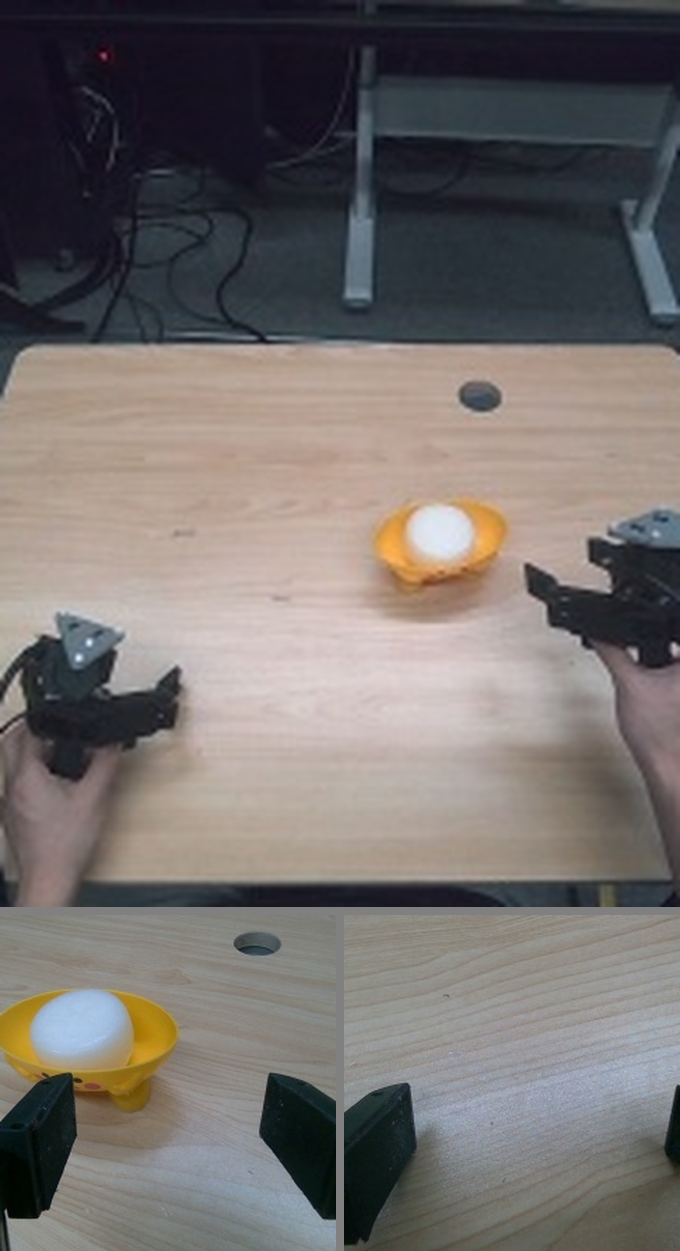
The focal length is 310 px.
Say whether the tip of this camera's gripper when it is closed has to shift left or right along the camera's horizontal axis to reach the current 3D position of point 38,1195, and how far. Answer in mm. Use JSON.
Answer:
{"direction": "left", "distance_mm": 31}

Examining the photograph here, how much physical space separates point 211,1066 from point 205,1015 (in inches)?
2.41

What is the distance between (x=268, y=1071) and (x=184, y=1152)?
0.304 feet

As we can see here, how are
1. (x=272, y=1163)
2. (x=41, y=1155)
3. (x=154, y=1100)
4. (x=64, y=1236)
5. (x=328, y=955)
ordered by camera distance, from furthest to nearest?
(x=328, y=955) → (x=154, y=1100) → (x=272, y=1163) → (x=64, y=1236) → (x=41, y=1155)

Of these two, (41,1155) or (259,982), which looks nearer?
(41,1155)

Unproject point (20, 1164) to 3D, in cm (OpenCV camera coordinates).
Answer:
(-3.4, 1.9, 6.7)

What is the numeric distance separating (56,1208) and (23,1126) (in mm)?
135

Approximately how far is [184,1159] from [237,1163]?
0.03 m

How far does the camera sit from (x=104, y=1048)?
0.18 meters

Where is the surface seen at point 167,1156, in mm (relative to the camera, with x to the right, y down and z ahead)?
(-1, 48, 198)

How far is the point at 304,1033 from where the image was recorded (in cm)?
26.0

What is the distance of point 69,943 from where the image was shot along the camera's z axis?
367 millimetres

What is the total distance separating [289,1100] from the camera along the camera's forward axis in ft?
0.30

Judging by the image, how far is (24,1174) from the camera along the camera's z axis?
0.07 metres

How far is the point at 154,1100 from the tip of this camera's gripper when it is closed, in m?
0.11

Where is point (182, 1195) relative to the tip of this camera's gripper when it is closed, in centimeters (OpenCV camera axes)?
(0.9, 6.1, 7.0)

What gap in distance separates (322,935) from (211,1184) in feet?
1.02

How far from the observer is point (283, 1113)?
94 millimetres

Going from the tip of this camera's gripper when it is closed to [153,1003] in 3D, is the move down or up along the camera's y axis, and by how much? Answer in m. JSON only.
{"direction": "up", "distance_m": 0.060}

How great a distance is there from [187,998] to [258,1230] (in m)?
0.21

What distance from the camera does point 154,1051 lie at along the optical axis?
0.679ft

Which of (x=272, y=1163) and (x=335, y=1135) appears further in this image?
(x=272, y=1163)

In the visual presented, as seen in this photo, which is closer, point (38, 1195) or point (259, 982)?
point (38, 1195)

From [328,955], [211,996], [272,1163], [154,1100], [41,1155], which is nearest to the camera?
[41,1155]

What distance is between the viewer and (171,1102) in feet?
0.73

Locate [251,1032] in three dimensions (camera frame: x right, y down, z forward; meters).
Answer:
(0.070, -0.043, 0.263)

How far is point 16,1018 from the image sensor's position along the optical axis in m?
0.21
